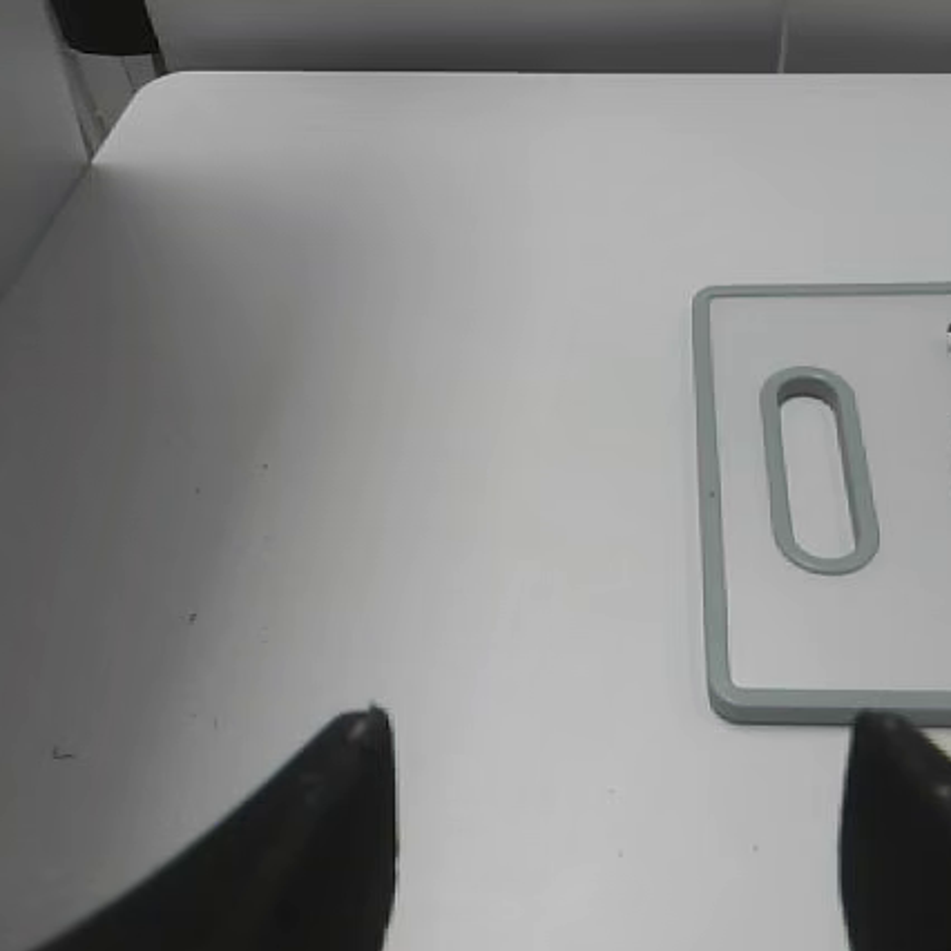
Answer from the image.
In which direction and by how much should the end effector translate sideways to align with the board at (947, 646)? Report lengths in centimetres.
12.1 centimetres right
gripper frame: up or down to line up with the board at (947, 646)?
down
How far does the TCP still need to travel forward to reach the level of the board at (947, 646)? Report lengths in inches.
9.7 inches
